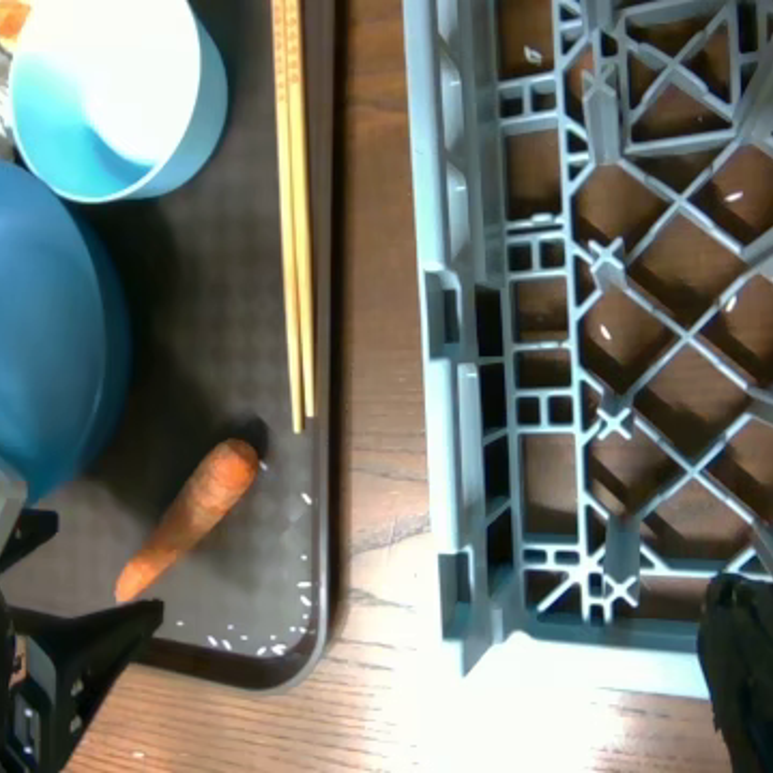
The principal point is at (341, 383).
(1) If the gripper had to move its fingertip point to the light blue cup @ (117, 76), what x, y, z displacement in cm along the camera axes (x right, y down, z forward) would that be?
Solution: (-12.6, -20.8, 29.4)
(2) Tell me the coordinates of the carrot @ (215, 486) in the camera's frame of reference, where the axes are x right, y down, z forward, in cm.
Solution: (-6.3, 5.2, 35.2)
